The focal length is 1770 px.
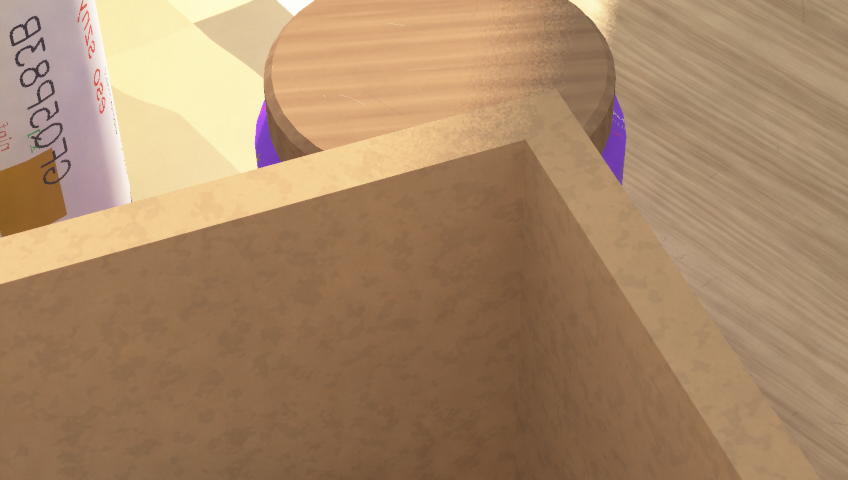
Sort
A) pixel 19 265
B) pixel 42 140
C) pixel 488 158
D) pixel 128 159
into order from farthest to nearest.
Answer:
pixel 128 159
pixel 42 140
pixel 488 158
pixel 19 265

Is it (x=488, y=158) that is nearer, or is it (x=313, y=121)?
(x=488, y=158)

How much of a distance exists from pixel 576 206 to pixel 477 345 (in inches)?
2.27

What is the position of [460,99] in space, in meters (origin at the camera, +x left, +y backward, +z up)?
(-0.008, -0.398, 0.032)

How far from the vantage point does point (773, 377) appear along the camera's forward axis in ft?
1.655

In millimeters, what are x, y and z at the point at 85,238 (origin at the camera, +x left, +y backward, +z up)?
(59, -307, 0)

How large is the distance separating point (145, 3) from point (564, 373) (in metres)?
0.336

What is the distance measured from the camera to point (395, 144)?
323 mm

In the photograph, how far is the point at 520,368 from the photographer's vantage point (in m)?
0.367

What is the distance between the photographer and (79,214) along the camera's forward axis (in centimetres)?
46.7

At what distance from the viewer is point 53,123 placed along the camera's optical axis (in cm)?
44.2

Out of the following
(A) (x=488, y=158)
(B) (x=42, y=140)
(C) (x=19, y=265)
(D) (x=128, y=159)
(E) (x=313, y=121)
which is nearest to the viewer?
(C) (x=19, y=265)

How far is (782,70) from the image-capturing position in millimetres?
599

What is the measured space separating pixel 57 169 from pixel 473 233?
0.514 ft

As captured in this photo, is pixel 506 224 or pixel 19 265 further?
pixel 506 224

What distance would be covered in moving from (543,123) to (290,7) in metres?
1.658

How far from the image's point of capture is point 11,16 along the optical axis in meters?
0.414

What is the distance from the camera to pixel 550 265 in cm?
32.9

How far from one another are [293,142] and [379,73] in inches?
1.11

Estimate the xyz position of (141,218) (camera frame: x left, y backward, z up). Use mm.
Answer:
(50, -310, 4)

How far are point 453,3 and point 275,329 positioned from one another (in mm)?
121

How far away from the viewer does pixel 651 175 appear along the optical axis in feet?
1.851
